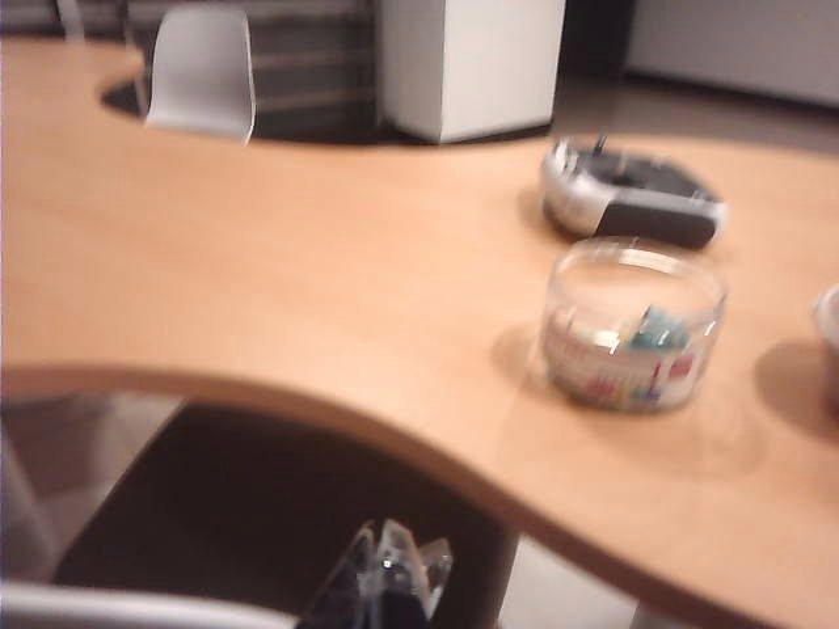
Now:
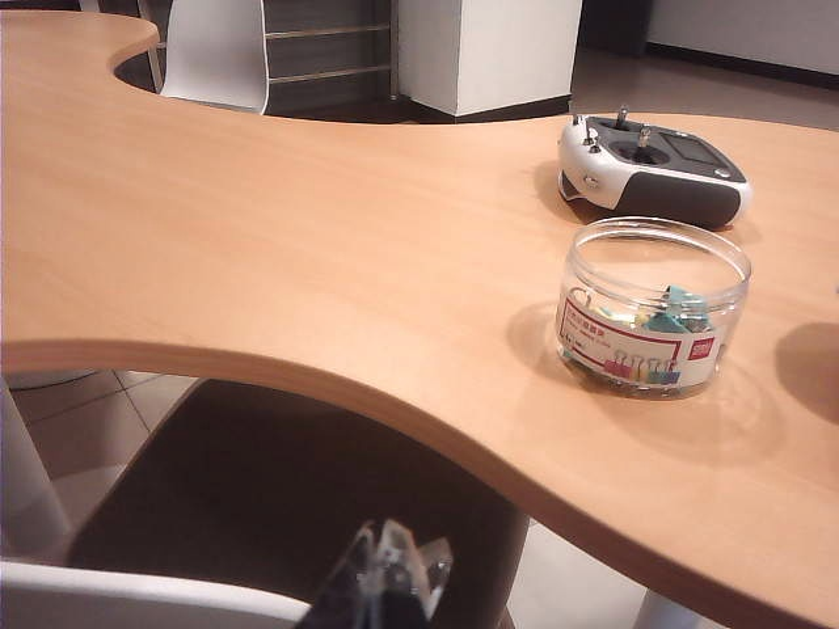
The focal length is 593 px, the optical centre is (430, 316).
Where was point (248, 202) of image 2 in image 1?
[236, 228]
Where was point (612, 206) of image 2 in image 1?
[592, 230]
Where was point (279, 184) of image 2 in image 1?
[267, 210]
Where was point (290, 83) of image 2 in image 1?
[276, 110]
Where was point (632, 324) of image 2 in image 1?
[613, 345]
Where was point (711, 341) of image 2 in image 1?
[690, 360]
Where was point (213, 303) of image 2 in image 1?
[202, 329]
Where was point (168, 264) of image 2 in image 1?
[157, 290]
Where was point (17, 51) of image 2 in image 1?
[4, 81]
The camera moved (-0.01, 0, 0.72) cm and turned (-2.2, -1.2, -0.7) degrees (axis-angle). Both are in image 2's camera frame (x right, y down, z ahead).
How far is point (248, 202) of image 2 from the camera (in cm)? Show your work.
Match in image 1: (236, 228)
Lens distortion: small
Corrected for the turn = (236, 228) rotated by (2.2, 1.2, 0.7) degrees = (250, 203)
Disparity in x = 250 − 248 = 2 px, too small to triangulate
Estimated depth ≈ 55.5 cm
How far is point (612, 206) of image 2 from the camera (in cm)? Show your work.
Match in image 1: (592, 230)
Lens distortion: small
Corrected for the turn = (592, 230) rotated by (2.2, 1.2, 0.7) degrees = (608, 208)
Disparity in x = 608 − 612 = -4 px, too small to triangulate
Estimated depth ≈ 51.1 cm
